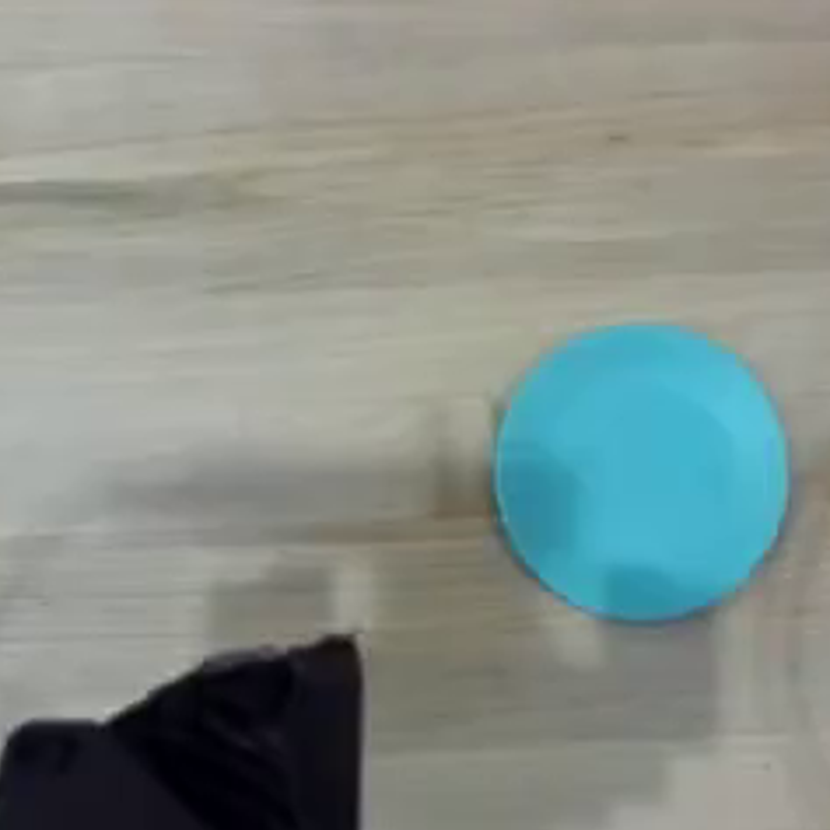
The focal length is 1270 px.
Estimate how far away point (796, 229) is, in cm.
50.6
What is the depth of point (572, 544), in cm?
49.6
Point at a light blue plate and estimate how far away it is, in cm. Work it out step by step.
Position in the image: (639, 439)
Opposite edges: (640, 327), (640, 621)
Size in pixels = 621 - 327 = 294 px
True size ≈ 11.5 cm
Depth = focal length * true size / size in pixels = 1270 * 11.5 / 294 = 49.7 cm
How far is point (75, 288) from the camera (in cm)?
49.6
